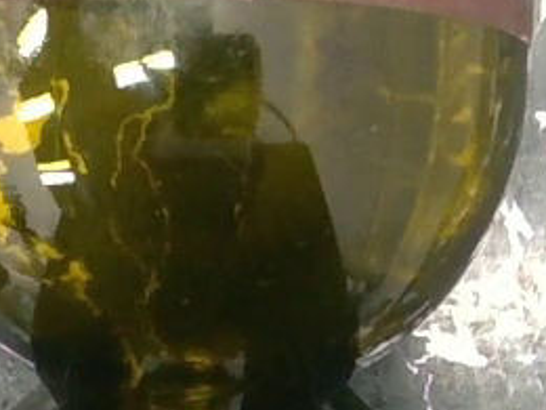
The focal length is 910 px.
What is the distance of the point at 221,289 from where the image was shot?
86 mm

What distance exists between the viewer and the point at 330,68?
0.259ft

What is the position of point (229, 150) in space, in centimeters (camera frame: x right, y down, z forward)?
(-0.4, -0.5, 8.0)

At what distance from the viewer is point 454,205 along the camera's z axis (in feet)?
0.305

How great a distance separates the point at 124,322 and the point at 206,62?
0.027m

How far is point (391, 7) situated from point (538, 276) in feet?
0.398

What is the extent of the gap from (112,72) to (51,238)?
1.8cm

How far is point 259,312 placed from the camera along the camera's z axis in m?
0.087

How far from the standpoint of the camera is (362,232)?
0.087 metres

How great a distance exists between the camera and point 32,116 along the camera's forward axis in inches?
3.14

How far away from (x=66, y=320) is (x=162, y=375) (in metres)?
0.011

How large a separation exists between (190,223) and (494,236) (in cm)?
11.7

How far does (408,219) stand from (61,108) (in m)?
0.034

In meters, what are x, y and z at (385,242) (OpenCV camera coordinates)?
(0.011, 0.004, 0.089)

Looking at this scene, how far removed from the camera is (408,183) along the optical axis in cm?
8.7

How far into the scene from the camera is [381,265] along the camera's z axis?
9.0cm

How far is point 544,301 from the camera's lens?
18.8cm

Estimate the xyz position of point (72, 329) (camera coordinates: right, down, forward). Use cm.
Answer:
(-2.0, 1.2, 9.0)
